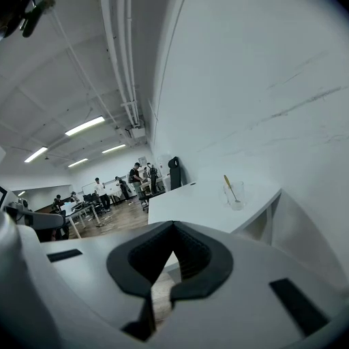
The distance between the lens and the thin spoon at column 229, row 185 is 14 inches.
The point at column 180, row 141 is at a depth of 54 inches.
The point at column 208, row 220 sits 15 inches from the camera.
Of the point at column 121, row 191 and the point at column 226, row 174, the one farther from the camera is the point at column 121, row 191.
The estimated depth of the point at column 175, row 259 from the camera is 9 inches.
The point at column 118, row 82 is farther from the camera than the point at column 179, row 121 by 8 inches.
